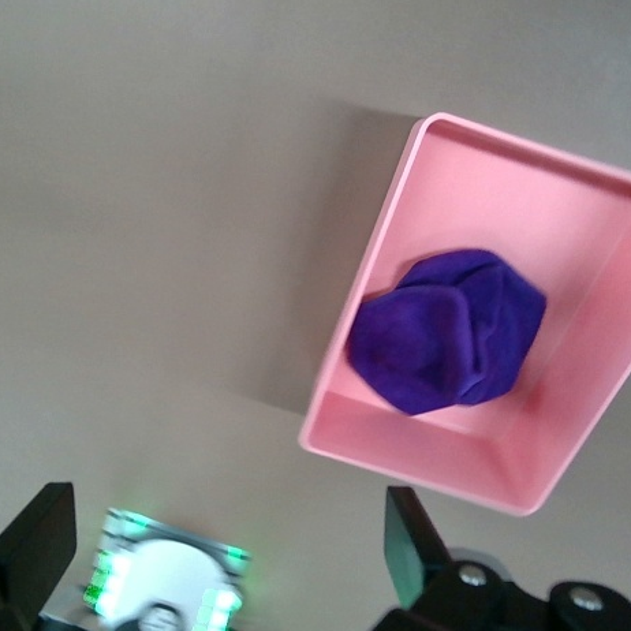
**how far left or right do the fingers have to go to be in line with the purple cloth @ (452, 331)
[cm] Leave out the unit. Positive means left.**
-18.7

**What is the forward (approach-axis) distance from the jaw tips to the purple cloth @ (452, 331)? [cm] Leave out the unit.**
33.8

